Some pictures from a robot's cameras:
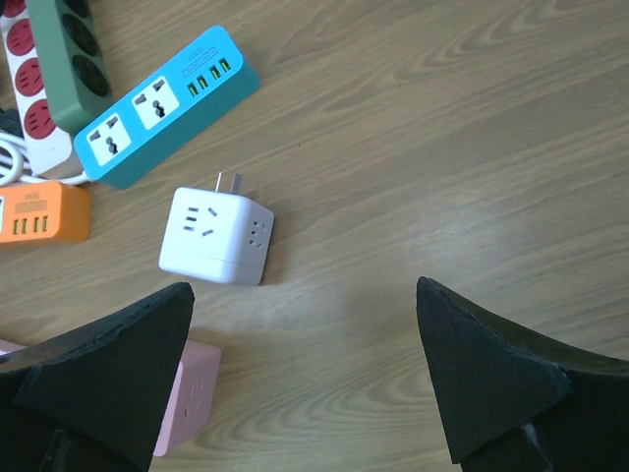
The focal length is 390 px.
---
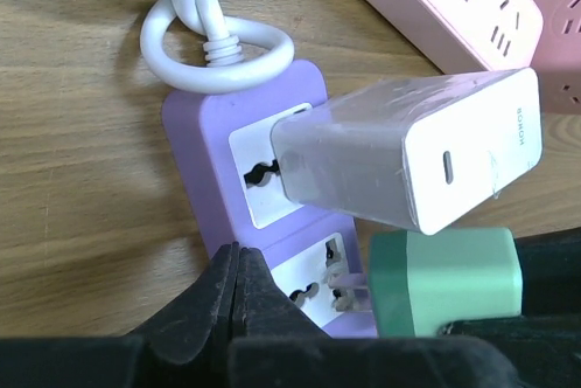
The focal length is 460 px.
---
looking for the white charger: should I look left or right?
right

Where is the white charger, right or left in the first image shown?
left

